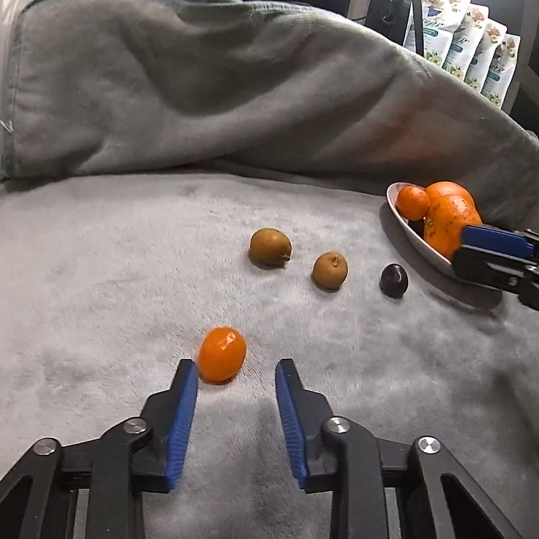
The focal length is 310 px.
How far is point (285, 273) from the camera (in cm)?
21.7
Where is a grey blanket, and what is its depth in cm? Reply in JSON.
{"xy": [69, 306], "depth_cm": 16.6}
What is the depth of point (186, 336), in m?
0.17
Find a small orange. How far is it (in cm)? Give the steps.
Position in the image: (222, 355)
Edge pixels: (212, 384), (230, 327)
Size in the image = √((230 − 212)² + (384 − 327)²) = 60 px
Real size ≈ 3.1 cm
Depth = focal length × real size ÷ size in the image = 310 × 3.1 ÷ 60 = 16.0 cm
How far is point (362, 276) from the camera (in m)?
0.23
